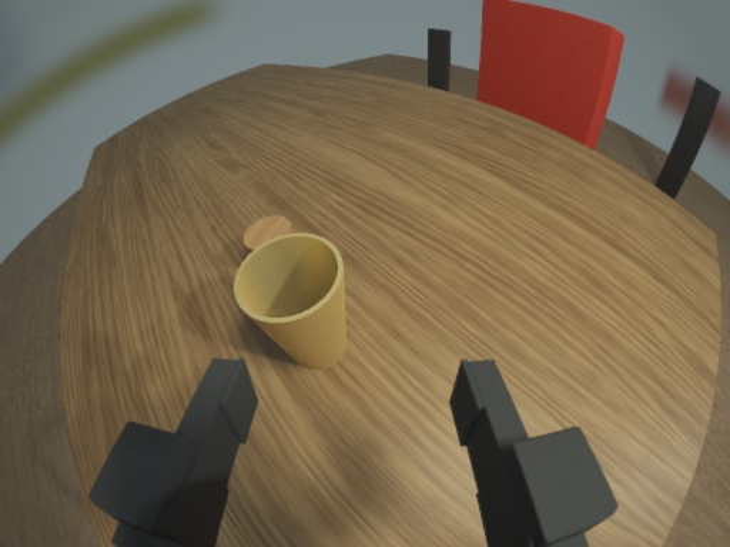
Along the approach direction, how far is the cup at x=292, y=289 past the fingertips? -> 0.129 m
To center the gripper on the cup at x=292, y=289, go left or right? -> Left
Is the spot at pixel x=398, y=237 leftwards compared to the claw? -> No
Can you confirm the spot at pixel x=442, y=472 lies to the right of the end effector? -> Yes
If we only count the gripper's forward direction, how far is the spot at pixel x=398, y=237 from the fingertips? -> 0.232 m
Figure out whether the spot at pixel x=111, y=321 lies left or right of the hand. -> Left
